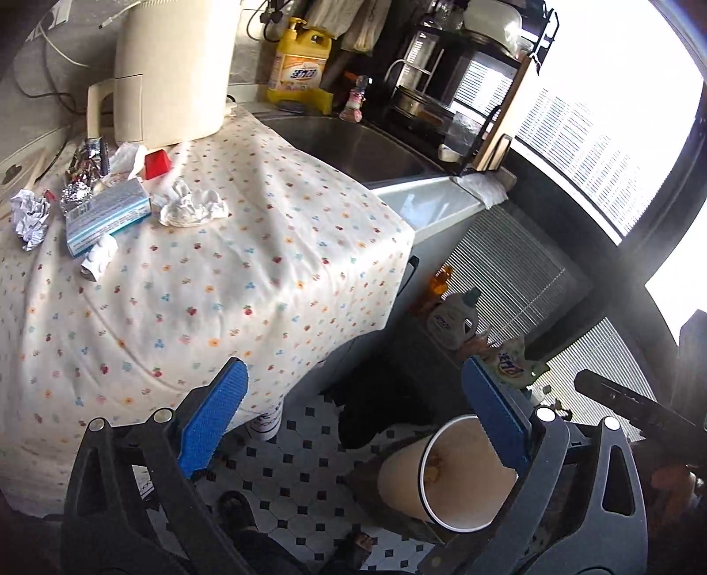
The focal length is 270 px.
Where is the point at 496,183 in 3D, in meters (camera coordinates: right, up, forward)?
(0.388, 0.268, 0.625)

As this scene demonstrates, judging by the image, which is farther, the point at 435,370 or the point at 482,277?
the point at 435,370

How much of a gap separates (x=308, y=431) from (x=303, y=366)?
2.653 ft

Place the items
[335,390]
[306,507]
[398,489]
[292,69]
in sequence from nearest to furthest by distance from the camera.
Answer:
1. [398,489]
2. [292,69]
3. [306,507]
4. [335,390]

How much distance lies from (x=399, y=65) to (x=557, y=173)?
545 millimetres

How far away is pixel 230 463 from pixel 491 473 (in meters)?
0.873

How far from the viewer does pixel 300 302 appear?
237mm

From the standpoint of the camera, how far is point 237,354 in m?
0.215

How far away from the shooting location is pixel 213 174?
30.3 centimetres

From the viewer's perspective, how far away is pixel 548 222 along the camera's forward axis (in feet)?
2.056

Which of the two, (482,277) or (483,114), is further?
(482,277)

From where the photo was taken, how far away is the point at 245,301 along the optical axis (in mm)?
204

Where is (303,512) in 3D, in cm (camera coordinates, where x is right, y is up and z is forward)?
(-18.4, -85.3, 73.2)

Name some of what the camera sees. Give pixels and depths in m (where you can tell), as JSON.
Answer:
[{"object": "small white blister pack", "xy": [98, 261]}, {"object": "blue-and-white box", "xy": [108, 217]}, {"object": "wadded tissue", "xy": [191, 206], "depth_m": 0.224}, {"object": "floral tablecloth", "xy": [248, 265], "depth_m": 0.226}, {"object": "cream appliance", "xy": [170, 71]}, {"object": "crumpled paper ball", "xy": [30, 217]}]

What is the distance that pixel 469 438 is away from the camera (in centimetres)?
48.5

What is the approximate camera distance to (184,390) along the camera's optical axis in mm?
178

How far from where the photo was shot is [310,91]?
0.582 metres

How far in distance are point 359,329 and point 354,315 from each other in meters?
0.061
